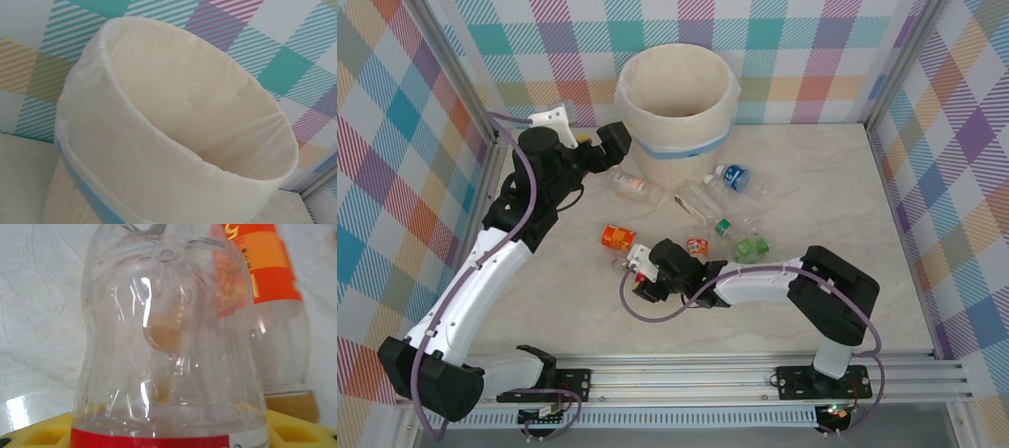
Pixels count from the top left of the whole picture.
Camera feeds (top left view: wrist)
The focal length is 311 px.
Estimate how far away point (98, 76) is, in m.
0.266
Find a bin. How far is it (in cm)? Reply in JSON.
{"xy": [135, 160], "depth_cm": 26.6}
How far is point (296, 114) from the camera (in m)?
0.683
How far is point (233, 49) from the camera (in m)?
0.520
